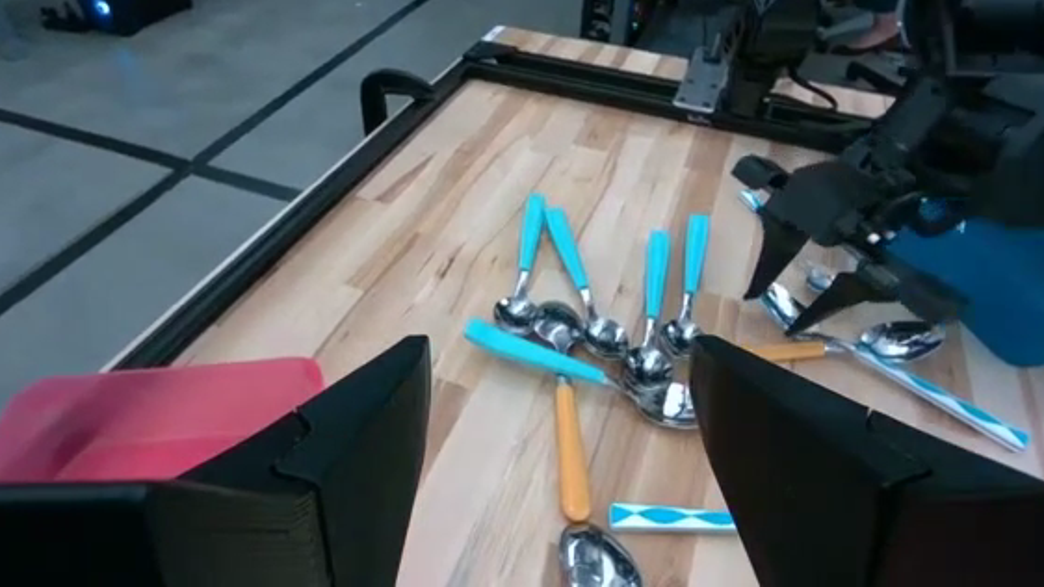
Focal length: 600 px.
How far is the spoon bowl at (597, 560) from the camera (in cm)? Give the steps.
Actual span: about 4.2 cm
Edges: (560, 555), (630, 555)
Span in the image = 630 - 560 = 70 px
Distance from the camera = focal length * actual span / span in the image = 600 * 4.2 / 70 = 36.0 cm
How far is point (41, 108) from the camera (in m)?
2.43
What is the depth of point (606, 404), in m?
0.45
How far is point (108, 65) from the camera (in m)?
2.70
